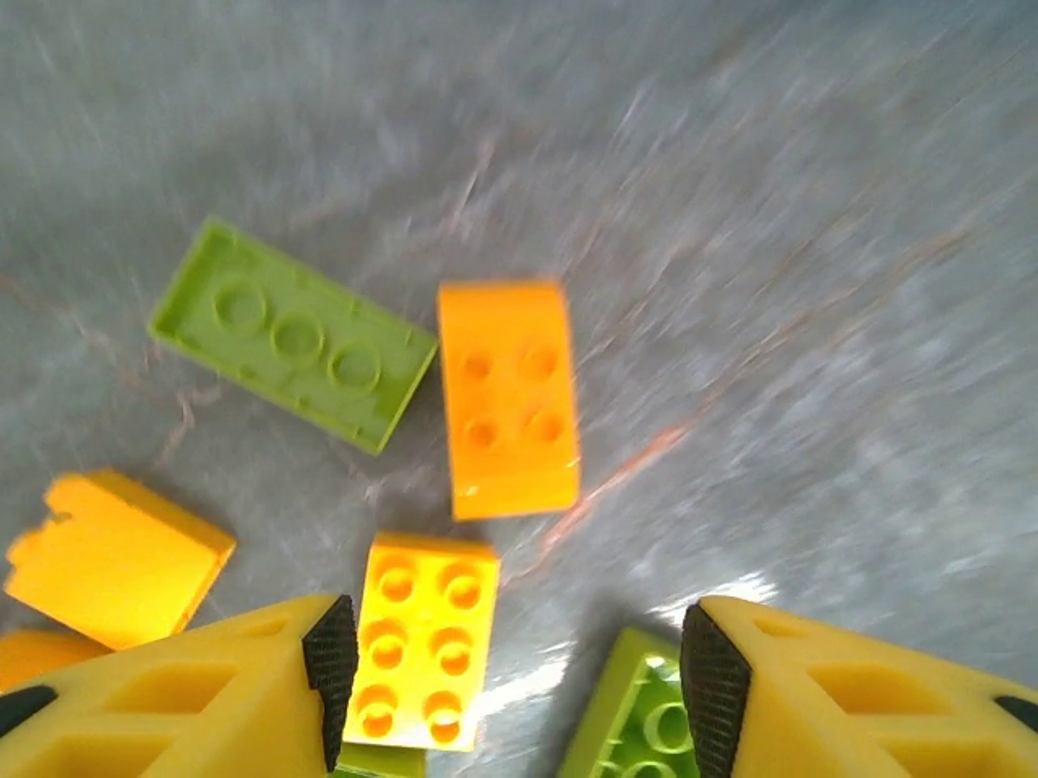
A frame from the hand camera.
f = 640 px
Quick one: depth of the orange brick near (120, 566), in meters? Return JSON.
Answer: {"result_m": 0.150}
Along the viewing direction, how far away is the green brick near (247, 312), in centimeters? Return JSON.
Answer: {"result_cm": 15.9}
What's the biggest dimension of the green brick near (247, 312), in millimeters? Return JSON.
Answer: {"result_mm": 64}
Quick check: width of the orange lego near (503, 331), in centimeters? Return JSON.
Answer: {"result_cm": 3.1}
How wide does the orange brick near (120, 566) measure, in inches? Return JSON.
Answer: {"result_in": 1.6}
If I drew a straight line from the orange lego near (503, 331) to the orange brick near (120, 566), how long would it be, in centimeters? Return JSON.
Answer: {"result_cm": 10.7}
